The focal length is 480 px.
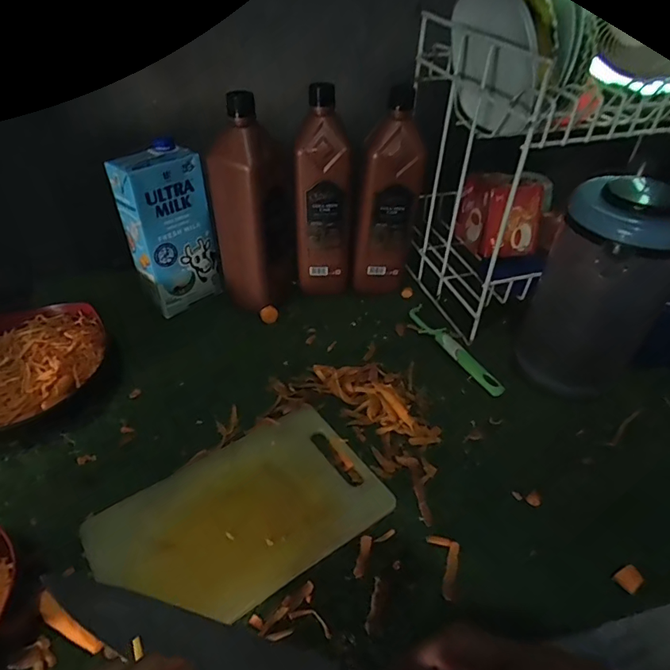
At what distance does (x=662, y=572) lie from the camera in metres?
0.417

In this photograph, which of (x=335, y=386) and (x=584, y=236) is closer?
(x=584, y=236)

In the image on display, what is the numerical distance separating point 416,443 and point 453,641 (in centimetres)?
23.3

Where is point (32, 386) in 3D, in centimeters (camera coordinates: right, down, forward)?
(-30.6, 5.3, 48.0)

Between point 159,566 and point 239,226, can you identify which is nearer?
point 159,566

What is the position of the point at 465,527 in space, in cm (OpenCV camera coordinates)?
(11.7, 17.2, 42.9)

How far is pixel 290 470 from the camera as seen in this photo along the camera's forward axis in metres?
0.457

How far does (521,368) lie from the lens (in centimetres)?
58.9

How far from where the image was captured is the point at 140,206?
562mm

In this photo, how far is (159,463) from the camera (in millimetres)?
474

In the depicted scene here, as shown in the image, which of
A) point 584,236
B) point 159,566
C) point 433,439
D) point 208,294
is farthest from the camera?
point 208,294

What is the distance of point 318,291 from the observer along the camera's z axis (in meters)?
0.692

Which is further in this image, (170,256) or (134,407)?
(170,256)

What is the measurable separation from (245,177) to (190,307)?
213 mm

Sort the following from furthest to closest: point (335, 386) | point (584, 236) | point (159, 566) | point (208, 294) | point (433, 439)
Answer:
point (208, 294)
point (335, 386)
point (433, 439)
point (584, 236)
point (159, 566)

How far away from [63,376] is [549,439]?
0.499 m

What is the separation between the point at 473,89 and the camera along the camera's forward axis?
57.2 centimetres

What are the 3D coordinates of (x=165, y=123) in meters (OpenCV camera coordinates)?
(-0.461, -0.574, 1.316)

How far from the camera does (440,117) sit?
0.612 m

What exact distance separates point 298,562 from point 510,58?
20.44 inches

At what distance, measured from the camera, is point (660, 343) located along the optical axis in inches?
22.77

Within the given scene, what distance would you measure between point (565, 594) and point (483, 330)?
12.33 inches

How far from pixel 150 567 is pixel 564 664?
0.297 meters
